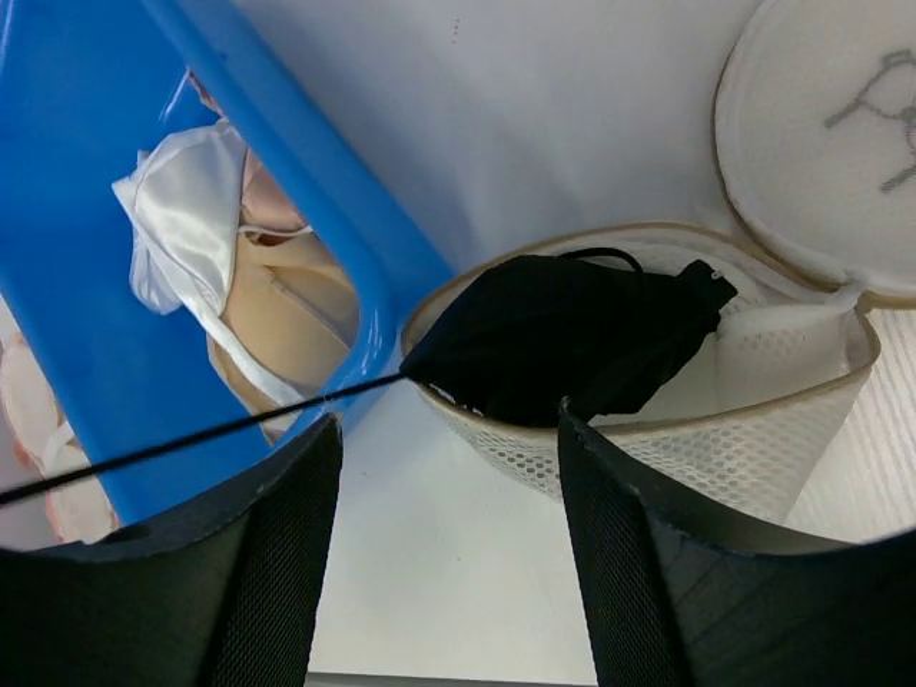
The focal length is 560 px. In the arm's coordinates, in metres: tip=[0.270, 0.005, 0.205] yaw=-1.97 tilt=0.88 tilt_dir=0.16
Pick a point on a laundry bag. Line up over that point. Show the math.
Laundry bag: pixel (812, 135)
Where the gripper would land: (563, 371)
Error right in the image: about 0.074 m
Error up in the image: about 0.099 m
Image right, in the arm's axes = (cos(yaw), sin(yaw)) = (cos(-1.97), sin(-1.97)) = (-0.389, -0.921)
Image up, in the arm's axes = (-sin(yaw), cos(yaw)) = (0.921, -0.389)
Move = error right * image right + error up * image up = 0.074 * (-0.389, -0.921) + 0.099 * (0.921, -0.389) = (0.062, -0.107) m
New position = tip + move = (0.270, 0.005) + (0.062, -0.107) = (0.332, -0.102) m
Length of the move = sqrt(0.062^2 + (-0.107)^2) = 0.124 m
Lined up to begin with (within 0.02 m)? 0.124 >= 0.02, so no
